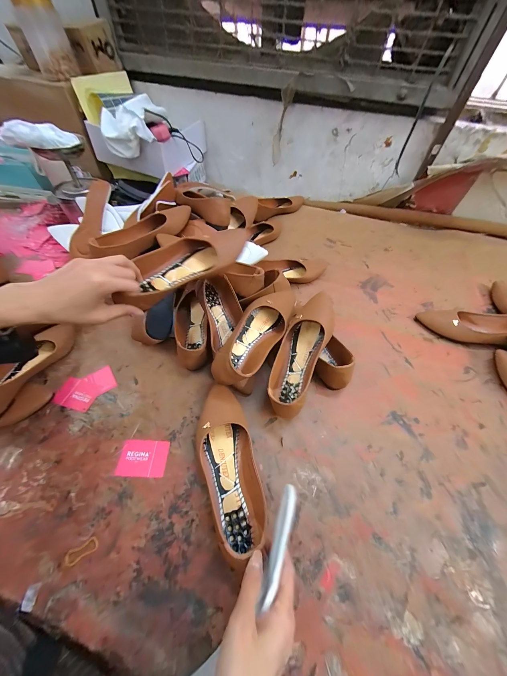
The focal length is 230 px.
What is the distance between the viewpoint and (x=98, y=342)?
19.97 inches

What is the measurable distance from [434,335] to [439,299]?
0.141 m

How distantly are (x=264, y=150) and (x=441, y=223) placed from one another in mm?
684

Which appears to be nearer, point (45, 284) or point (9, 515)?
point (45, 284)

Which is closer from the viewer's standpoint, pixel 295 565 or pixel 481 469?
pixel 295 565

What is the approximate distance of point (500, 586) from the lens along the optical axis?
0.305m

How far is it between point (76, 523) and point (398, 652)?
1.431 ft

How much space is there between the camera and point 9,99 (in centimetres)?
80.4

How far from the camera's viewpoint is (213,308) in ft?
1.597

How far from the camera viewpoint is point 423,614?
0.292m

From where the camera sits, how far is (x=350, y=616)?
11.23 inches

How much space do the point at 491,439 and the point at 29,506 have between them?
753mm

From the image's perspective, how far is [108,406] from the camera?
42.5 cm

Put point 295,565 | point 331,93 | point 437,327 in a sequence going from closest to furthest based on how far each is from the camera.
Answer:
point 295,565
point 437,327
point 331,93

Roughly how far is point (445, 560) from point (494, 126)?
99.5 centimetres

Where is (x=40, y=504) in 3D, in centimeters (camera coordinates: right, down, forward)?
(-31.1, 24.3, 34.0)

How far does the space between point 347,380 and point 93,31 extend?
1.208m

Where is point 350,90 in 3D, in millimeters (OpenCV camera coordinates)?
(263, -671, 631)

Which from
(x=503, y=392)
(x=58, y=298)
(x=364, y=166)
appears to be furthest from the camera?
(x=364, y=166)

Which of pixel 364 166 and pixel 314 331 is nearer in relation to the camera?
pixel 314 331

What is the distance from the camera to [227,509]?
0.339 m

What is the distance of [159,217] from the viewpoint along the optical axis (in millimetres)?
523

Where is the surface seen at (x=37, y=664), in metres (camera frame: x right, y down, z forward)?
(-0.253, 0.383, 0.273)
